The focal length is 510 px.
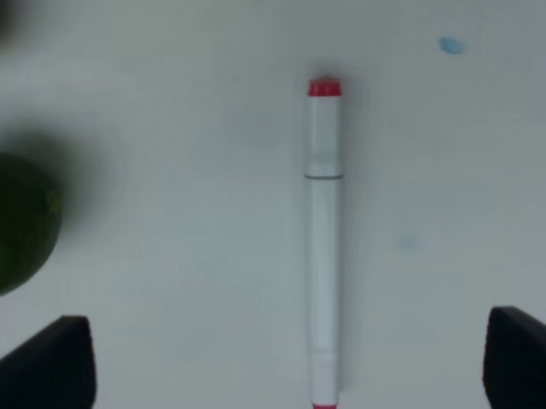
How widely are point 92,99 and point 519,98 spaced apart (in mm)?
171

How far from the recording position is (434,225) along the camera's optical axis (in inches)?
8.78

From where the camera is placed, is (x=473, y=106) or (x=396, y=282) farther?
(x=396, y=282)

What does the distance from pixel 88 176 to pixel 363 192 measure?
11.8 centimetres

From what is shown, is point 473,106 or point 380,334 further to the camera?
point 380,334

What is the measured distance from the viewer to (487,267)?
22.8cm

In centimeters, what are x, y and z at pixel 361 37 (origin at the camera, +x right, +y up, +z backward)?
(3.4, 6.6, -19.9)

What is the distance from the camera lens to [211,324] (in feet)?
0.798

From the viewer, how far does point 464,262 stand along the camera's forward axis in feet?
0.748

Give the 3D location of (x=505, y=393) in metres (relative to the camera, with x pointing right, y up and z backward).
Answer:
(0.049, -0.039, -0.110)

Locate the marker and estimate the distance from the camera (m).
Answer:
(324, 239), 0.214 m

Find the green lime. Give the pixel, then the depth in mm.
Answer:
(21, 221), 187 mm

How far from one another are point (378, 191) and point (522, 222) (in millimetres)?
63

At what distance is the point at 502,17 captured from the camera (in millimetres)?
195

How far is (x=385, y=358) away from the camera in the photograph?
0.246m

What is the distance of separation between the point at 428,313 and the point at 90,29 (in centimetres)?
18.8

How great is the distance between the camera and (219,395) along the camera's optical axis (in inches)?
10.10

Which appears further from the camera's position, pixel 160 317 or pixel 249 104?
pixel 160 317

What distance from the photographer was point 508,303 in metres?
0.233
